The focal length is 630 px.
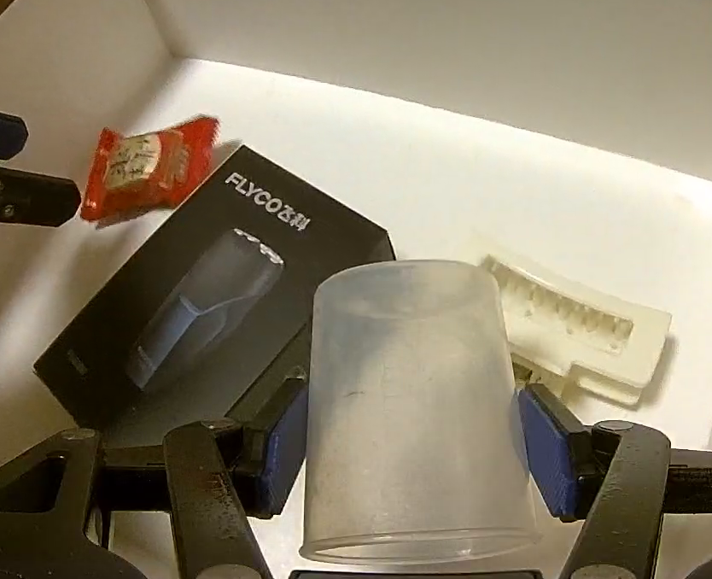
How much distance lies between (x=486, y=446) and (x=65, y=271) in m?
0.253

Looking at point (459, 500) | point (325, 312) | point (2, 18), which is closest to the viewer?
point (459, 500)

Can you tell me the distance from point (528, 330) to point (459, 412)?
0.344ft

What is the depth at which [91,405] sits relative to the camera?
213 mm

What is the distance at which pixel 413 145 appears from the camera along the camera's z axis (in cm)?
29.8

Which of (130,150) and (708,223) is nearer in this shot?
(708,223)

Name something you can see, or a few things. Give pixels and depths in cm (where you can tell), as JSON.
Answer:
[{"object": "black FLYCO shaver box", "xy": [213, 285], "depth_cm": 22.7}, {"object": "upturned clear plastic cup", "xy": [413, 413]}]

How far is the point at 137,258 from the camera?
240mm

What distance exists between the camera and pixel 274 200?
24.0 cm

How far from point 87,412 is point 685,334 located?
0.229 meters

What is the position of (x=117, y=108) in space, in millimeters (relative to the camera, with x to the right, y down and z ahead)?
(-140, -101, 341)

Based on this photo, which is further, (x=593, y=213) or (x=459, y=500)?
(x=593, y=213)

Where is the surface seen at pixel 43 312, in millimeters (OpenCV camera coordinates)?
(-156, 13, 292)

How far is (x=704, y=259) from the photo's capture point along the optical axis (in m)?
0.244

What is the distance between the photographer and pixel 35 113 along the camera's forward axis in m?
0.288

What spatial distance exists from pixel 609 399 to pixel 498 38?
6.00 inches

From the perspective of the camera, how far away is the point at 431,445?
11.9 cm

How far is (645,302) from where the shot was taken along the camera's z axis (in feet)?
0.791
